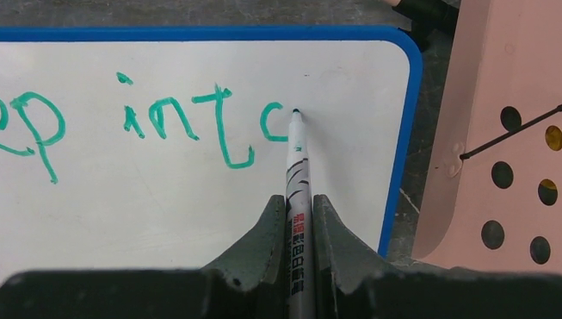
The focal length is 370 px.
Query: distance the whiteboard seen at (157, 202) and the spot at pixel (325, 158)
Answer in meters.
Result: The vector from the whiteboard seen at (157, 202) to the spot at pixel (325, 158) has a length of 0.103 meters.
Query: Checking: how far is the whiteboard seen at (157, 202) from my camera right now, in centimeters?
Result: The distance from the camera to the whiteboard seen at (157, 202) is 22.5 centimeters.
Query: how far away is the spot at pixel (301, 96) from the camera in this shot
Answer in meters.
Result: The spot at pixel (301, 96) appears at a camera distance of 0.180 meters.
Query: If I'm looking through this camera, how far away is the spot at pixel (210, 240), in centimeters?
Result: Along the camera's viewing axis, the spot at pixel (210, 240) is 24.5 centimeters out.
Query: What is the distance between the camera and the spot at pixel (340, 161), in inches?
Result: In camera coordinates, the spot at pixel (340, 161) has a depth of 7.9 inches.
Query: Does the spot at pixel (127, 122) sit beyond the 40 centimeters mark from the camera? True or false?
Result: False.
